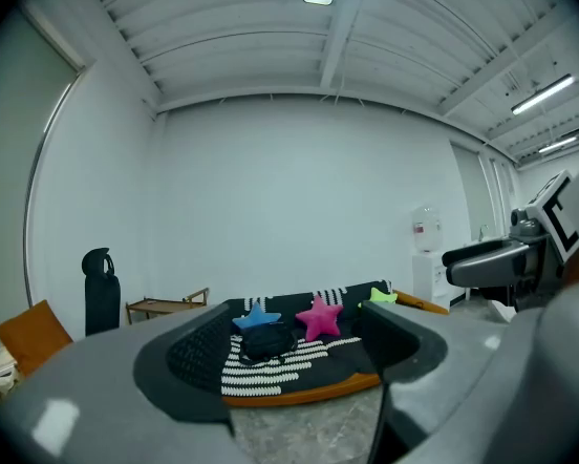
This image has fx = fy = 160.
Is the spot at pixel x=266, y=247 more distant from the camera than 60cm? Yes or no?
Yes.
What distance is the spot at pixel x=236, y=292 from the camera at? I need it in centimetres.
About 129.1cm.
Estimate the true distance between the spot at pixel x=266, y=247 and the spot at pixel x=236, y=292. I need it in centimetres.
About 47.4cm.
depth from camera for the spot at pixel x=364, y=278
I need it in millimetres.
About 1354mm.
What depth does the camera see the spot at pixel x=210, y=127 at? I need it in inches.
About 53.8in.
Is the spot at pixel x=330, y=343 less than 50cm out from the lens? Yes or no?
No.
